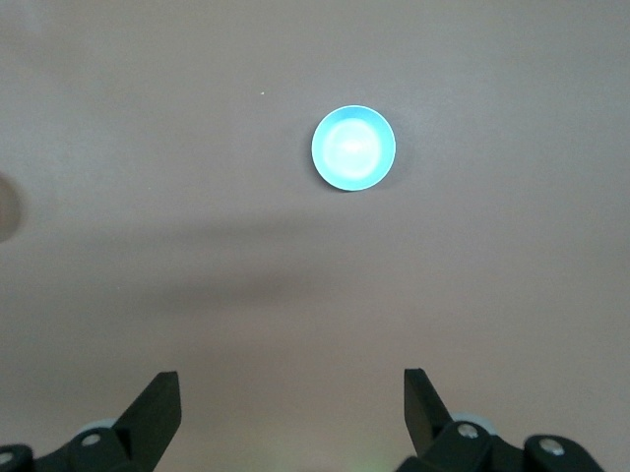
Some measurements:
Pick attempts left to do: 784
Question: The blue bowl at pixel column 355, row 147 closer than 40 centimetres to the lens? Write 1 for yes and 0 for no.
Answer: 0

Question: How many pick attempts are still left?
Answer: 784 pick attempts

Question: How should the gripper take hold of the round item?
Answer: Gently, by its rim.

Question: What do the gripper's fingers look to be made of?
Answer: They look like black plastic or dark-coated metal, with metal screws.

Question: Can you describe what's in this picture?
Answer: A small, round, light blue object with a bright white middle sits on a plain greyish surface, with two black gripper fingers at the bottom and part of a brownish round shape at the left edge.

